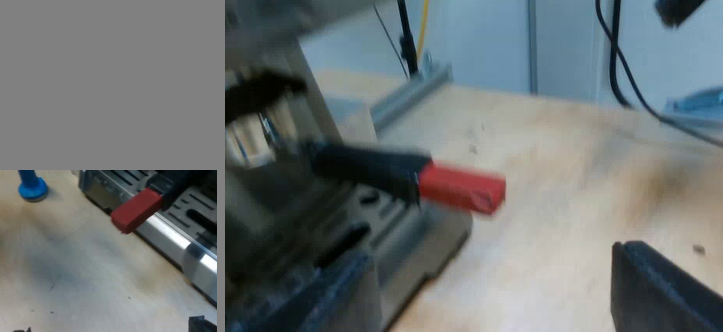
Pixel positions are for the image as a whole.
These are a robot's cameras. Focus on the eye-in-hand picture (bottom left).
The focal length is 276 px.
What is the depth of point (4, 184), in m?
0.511
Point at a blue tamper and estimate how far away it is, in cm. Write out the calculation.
Pixel: (31, 186)
Opposite edges: (18, 186), (47, 186)
Span in the image = 47 - 18 = 29 px
Physical span: about 4.9 cm
Depth = focal length * physical span / span in the image = 276 * 4.9 / 29 = 46.6 cm
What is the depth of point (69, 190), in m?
0.493
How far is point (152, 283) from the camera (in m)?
0.382
